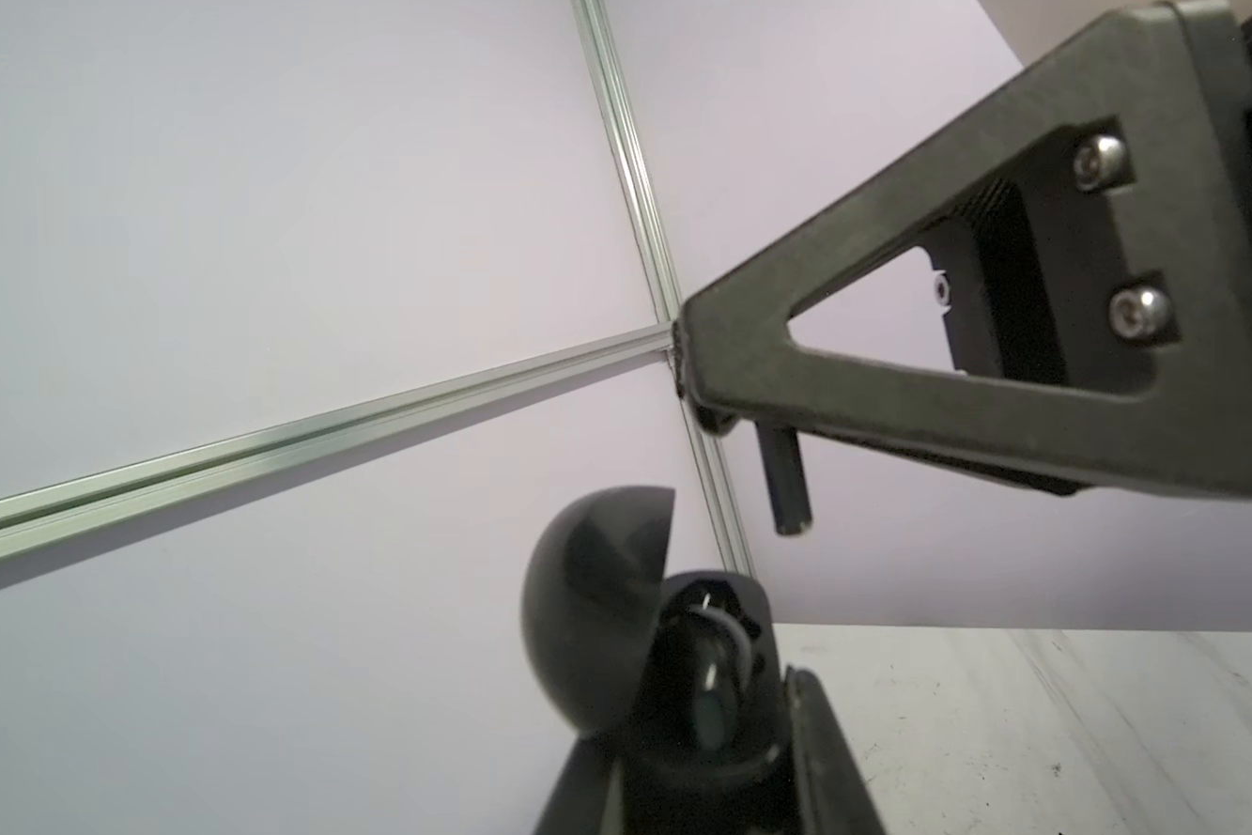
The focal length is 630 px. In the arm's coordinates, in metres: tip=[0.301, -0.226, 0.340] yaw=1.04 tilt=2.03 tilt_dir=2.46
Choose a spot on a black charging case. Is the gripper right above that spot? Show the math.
Black charging case: at (599, 605)
Spot straight below the gripper: (715, 708)
Error right in the image ~ -0.009 m
Error up in the image ~ -0.013 m (measured parallel to the ground, though from here the point appears above the landing spot)
Image right, in the arm's axes = (cos(yaw), sin(yaw)) = (cos(1.04), sin(1.04)) = (0.506, 0.862)
Image up, in the arm's axes = (-sin(yaw), cos(yaw)) = (-0.862, 0.506)
Move = error right * image right + error up * image up = -0.009 * (0.506, 0.862) + (-0.013) * (-0.862, 0.506) = (0.007, -0.014) m
Goal = tip + move = (0.301, -0.226) + (0.007, -0.014) = (0.308, -0.240) m
Length of the move = sqrt(0.007**2 + (-0.014)**2) = 0.016 m
Lined up (within 0.02 m)? 0.016 < 0.02, so yes
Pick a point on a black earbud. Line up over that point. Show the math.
Black earbud: at (787, 477)
Spot straight below the gripper: (715, 708)
Error right in the image ~ 0.020 m
Error up in the image ~ 0.002 m
Image right, in the arm's axes = (cos(yaw), sin(yaw)) = (cos(1.04), sin(1.04)) = (0.506, 0.862)
Image up, in the arm's axes = (-sin(yaw), cos(yaw)) = (-0.862, 0.506)
Move = error right * image right + error up * image up = 0.020 * (0.506, 0.862) + 0.002 * (-0.862, 0.506) = (0.008, 0.018) m
Goal = tip + move = (0.301, -0.226) + (0.008, 0.018) = (0.309, -0.208) m
Length of the move = sqrt(0.008**2 + 0.018**2) = 0.01970 m
Lined up to begin with (within 0.02 m)? 0.01970 < 0.02, so yes
